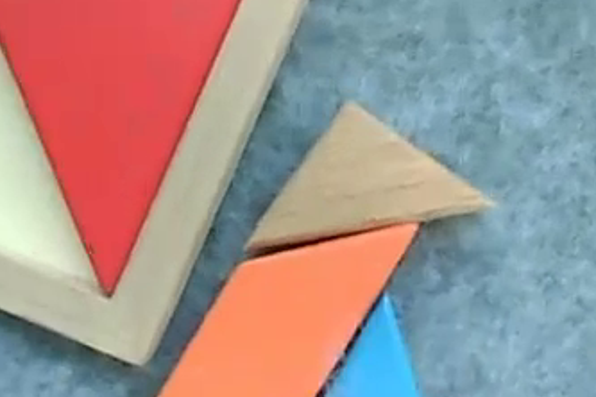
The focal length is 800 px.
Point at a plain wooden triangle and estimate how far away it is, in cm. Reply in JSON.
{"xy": [357, 183], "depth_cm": 14.8}
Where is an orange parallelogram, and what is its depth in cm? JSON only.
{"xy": [260, 346], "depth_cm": 14.8}
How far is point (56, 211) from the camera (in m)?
0.154
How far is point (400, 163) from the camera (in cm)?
14.8
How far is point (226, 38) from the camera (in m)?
0.146
